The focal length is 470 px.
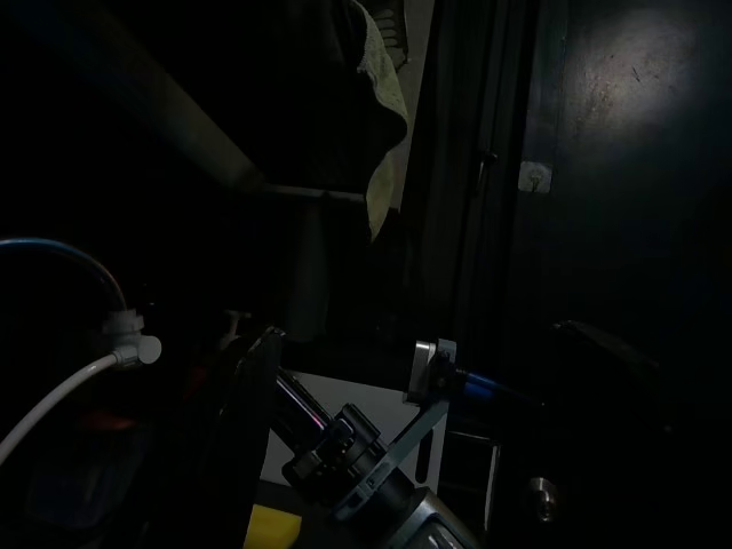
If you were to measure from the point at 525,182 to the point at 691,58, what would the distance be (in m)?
0.371

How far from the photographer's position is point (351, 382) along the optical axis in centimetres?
79.7

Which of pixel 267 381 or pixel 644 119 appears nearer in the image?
pixel 267 381

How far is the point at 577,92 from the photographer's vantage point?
2.726ft

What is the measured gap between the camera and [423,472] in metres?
0.751

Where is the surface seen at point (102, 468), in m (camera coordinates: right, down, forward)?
(-0.307, 0.220, 0.524)

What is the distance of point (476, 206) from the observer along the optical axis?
0.840 meters

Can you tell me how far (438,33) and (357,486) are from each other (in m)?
0.872

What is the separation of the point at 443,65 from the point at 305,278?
0.487m

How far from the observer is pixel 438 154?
2.874 ft

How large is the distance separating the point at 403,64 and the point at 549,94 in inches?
10.55

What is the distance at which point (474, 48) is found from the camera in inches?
34.95

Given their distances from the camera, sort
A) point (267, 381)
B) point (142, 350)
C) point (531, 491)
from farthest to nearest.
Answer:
point (531, 491), point (142, 350), point (267, 381)

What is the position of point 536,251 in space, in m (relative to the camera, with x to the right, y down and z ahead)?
(0.282, -0.041, 0.797)

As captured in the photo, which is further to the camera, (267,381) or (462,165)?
(462,165)

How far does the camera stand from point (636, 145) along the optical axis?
0.805m

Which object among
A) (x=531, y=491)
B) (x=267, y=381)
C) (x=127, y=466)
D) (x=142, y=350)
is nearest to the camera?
(x=267, y=381)

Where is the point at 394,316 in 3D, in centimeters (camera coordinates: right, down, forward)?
(3.9, 7.6, 85.1)

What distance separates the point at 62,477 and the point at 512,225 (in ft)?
2.386

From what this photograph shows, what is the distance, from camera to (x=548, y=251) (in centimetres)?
79.5

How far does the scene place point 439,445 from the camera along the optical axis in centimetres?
76.0

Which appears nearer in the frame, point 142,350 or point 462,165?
point 142,350

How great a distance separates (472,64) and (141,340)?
0.765 meters
